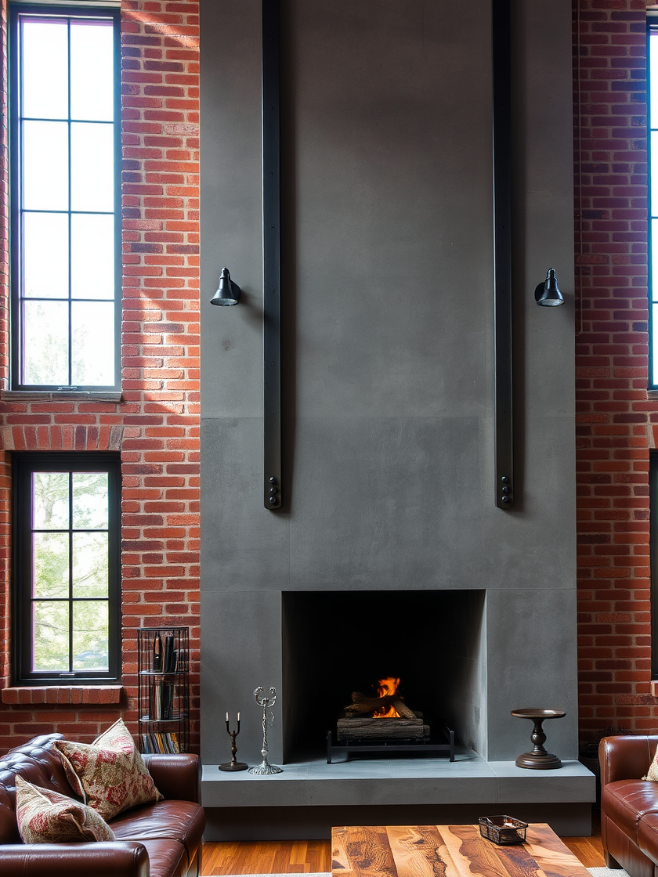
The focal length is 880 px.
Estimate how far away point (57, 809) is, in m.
2.799
